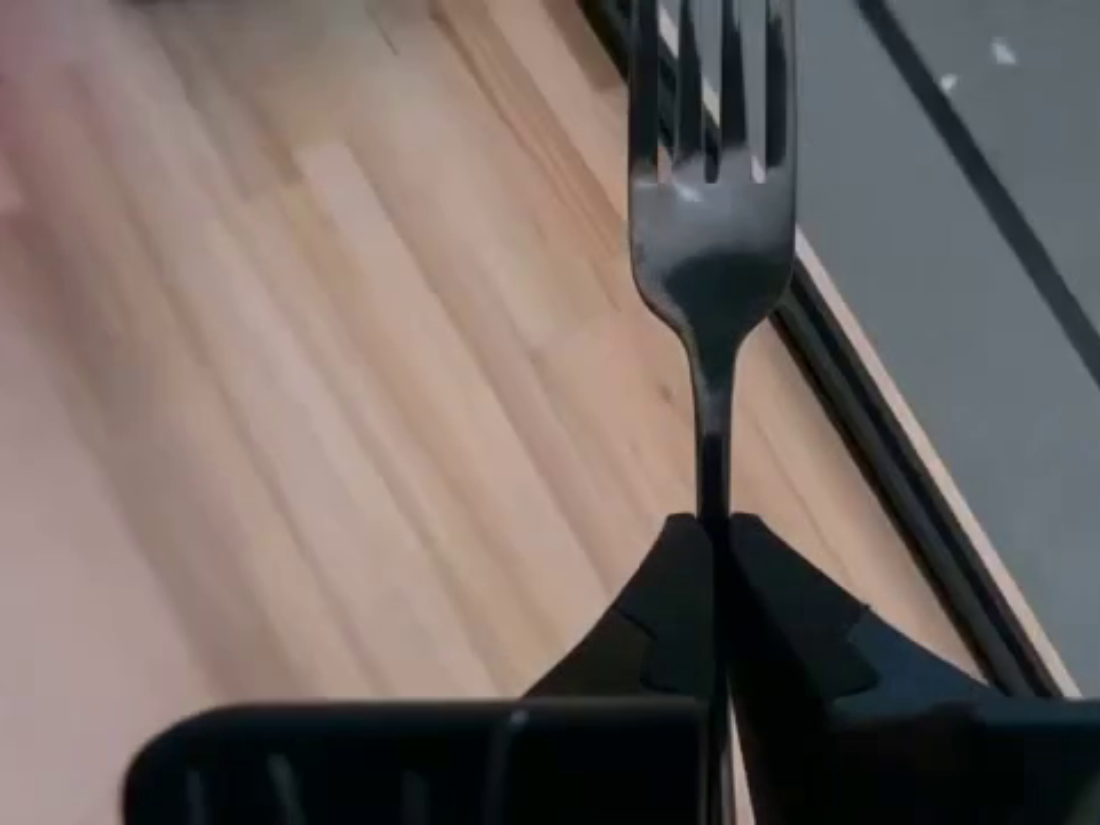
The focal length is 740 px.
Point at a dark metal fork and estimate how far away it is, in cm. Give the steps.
Pixel: (711, 221)
Edge pixels: (635, 272), (789, 272)
Apparent span = 789 - 635 = 154 px
Actual span ≈ 2.2 cm
Distance from the camera = focal length × actual span / apparent span = 740 × 2.2 / 154 = 10.6 cm
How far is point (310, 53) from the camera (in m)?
0.325
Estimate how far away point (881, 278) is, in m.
1.364
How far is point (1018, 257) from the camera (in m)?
1.454
